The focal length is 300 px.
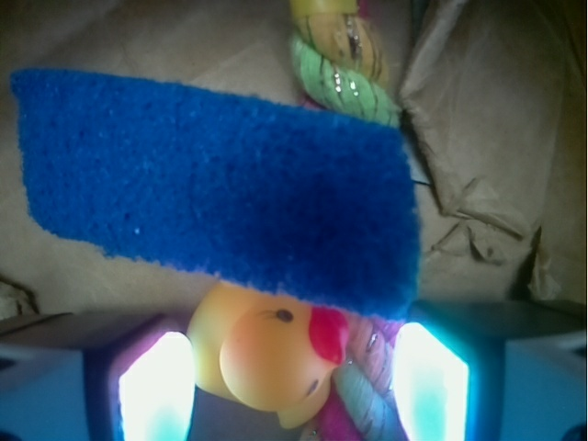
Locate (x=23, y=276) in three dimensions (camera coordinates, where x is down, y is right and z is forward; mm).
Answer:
(12, -60, 67)

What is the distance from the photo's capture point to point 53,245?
68 mm

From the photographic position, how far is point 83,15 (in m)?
0.06

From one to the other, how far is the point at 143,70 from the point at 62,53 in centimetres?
1.8

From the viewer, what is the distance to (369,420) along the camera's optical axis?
0.208 ft

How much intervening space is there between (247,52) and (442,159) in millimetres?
51

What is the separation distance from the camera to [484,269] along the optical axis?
0.07 metres

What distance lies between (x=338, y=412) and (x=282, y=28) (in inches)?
3.50

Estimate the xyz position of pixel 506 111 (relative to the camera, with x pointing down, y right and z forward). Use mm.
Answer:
(-28, 56, 71)

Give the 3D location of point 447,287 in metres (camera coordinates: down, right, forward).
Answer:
(0.015, 0.040, 0.070)

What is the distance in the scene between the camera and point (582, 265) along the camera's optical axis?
70mm

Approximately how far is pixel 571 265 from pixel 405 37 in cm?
7.1

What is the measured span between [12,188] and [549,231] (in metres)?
0.13

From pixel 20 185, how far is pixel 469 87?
0.11 m

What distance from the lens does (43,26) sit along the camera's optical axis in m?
0.06

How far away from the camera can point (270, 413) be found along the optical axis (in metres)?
0.07

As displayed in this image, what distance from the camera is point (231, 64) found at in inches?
2.72

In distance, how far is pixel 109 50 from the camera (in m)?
0.07
